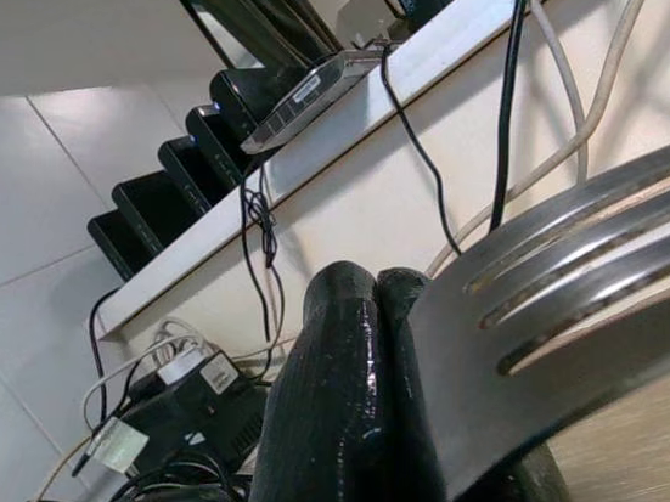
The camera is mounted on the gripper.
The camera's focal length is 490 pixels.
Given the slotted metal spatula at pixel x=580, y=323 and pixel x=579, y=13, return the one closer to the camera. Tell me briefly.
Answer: The slotted metal spatula at pixel x=580, y=323.
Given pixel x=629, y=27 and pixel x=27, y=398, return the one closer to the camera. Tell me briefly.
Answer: Pixel x=629, y=27.
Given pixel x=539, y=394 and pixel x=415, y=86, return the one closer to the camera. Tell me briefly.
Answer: Pixel x=539, y=394.
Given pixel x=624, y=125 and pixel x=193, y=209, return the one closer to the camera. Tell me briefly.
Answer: Pixel x=624, y=125.
